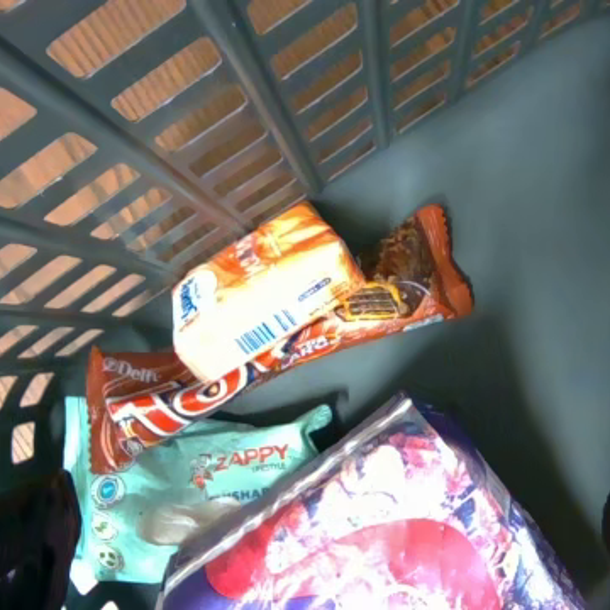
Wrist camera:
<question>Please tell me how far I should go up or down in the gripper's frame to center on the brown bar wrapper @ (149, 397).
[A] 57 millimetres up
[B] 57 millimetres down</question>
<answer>[B] 57 millimetres down</answer>
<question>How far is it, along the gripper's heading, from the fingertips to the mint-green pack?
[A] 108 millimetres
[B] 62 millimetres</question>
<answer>[A] 108 millimetres</answer>
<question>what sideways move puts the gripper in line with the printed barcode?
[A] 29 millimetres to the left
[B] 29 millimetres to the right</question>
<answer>[A] 29 millimetres to the left</answer>
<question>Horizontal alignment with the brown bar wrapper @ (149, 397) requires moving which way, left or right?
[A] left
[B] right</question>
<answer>[A] left</answer>
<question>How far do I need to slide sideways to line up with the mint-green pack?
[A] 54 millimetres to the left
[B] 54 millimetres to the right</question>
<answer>[A] 54 millimetres to the left</answer>
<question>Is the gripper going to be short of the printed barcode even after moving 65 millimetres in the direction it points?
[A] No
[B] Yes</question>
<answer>[B] Yes</answer>
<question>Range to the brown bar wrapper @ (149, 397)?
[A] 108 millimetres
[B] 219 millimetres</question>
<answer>[B] 219 millimetres</answer>
